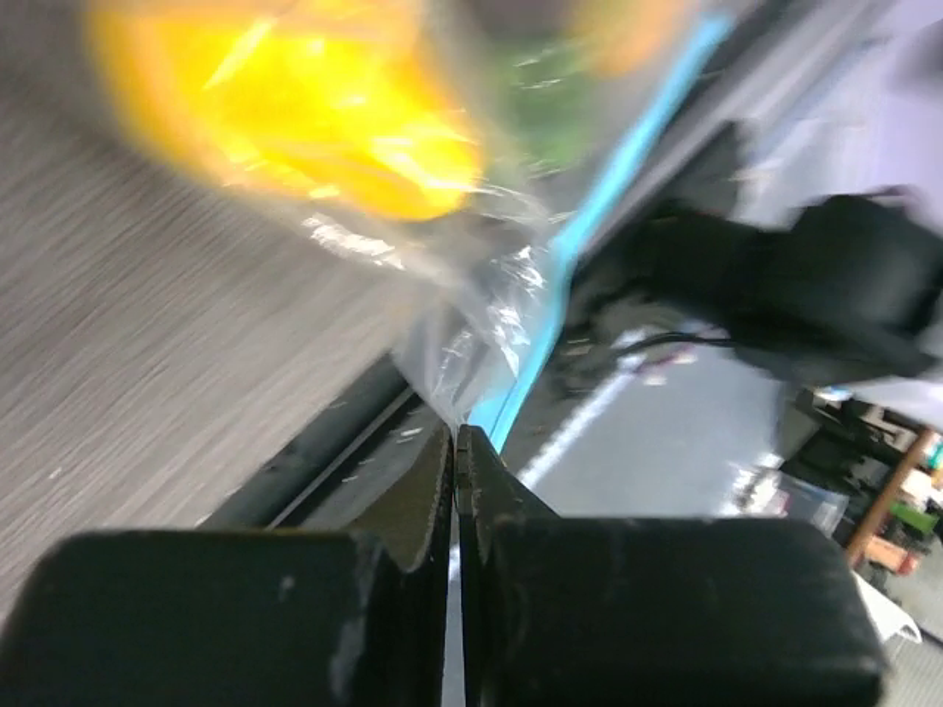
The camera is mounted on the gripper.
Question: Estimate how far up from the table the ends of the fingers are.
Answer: 10.2 cm

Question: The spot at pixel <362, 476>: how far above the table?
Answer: 0.0 cm

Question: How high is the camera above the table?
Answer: 19.6 cm

